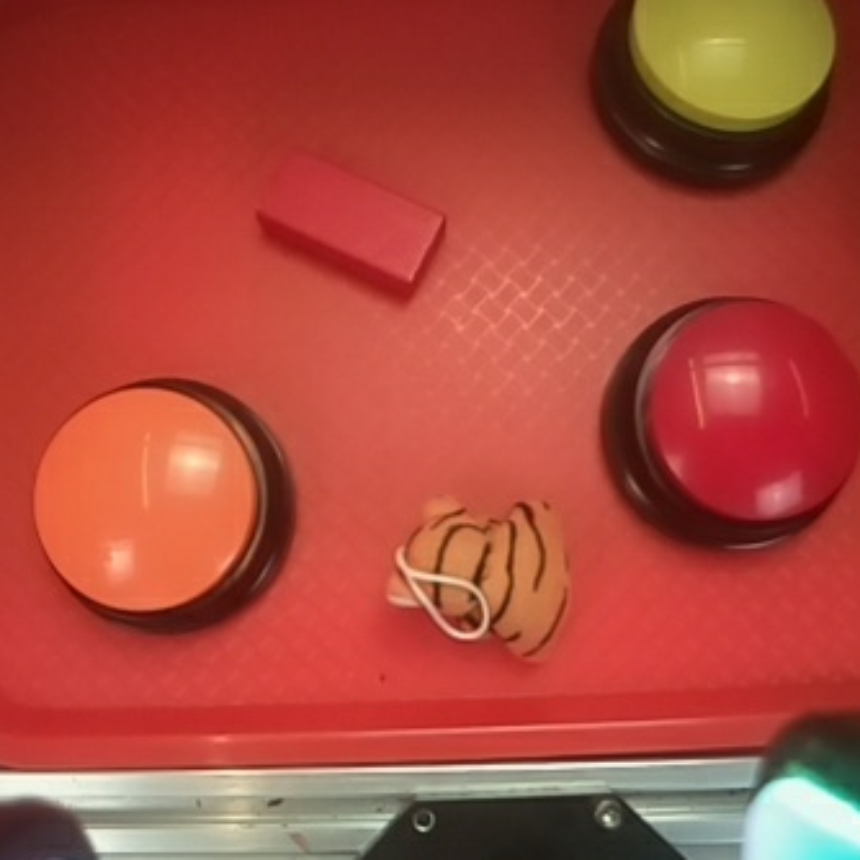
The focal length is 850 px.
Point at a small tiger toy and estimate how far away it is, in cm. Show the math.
Pixel: (482, 572)
Edge pixels: (466, 636), (503, 510)
Apparent size = √((503 - 466)² + (636 - 510)²) = 131 px
Physical size ≈ 4.2 cm
Distance from the camera = focal length · physical size / apparent size = 850 · 4.2 / 131 = 27.3 cm
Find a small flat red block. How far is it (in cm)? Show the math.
Pixel: (351, 217)
Edge pixels: (267, 188), (425, 259)
Apparent size = √((425 - 267)² + (259 - 188)²) = 173 px
Physical size ≈ 6.1 cm
Distance from the camera = focal length · physical size / apparent size = 850 · 6.1 / 173 = 30.0 cm
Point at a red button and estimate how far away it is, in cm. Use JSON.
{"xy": [735, 420], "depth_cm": 26.7}
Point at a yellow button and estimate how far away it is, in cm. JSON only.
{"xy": [724, 60], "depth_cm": 27.1}
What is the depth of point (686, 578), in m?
0.29
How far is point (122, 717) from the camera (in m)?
0.29
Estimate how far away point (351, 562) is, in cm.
29.4
